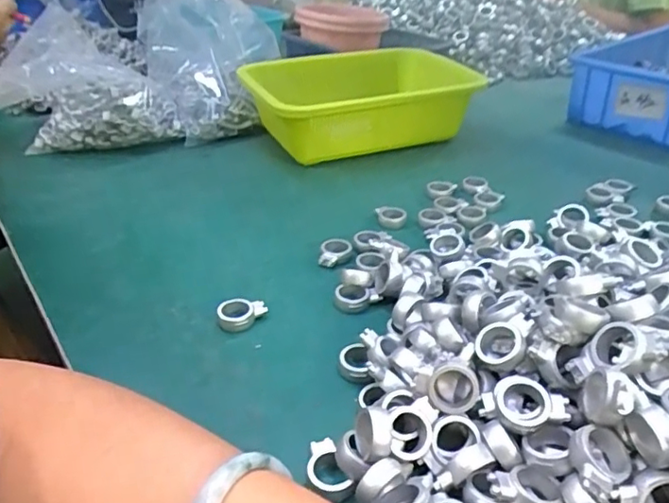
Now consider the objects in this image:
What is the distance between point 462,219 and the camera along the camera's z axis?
20.04 inches

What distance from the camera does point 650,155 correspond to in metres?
0.63

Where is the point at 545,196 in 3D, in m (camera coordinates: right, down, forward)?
(0.209, -0.055, 0.553)

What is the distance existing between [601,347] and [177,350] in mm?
255

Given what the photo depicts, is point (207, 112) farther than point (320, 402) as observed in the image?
Yes

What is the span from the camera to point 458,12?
104.5 centimetres

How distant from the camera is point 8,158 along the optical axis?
2.173ft

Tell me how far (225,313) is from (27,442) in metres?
0.17

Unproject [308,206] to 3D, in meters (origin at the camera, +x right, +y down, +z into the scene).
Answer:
(-0.025, -0.043, 0.539)

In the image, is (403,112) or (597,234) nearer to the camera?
(597,234)

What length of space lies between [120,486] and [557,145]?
23.83 inches

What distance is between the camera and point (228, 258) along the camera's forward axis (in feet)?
1.51

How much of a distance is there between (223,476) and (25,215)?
429mm

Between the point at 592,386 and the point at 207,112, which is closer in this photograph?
the point at 592,386

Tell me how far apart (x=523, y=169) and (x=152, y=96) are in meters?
0.43

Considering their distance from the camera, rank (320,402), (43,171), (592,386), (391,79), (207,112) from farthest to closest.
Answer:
(391,79)
(207,112)
(43,171)
(320,402)
(592,386)

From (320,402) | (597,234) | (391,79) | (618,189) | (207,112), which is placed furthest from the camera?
(391,79)

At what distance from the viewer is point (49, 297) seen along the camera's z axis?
0.41 metres

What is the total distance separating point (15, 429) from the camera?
23.6 centimetres

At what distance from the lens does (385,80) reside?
2.586ft

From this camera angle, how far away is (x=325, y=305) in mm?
406

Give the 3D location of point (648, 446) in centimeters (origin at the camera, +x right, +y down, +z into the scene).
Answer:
(14.1, 8.8, 25.1)

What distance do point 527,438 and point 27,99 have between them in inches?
28.67
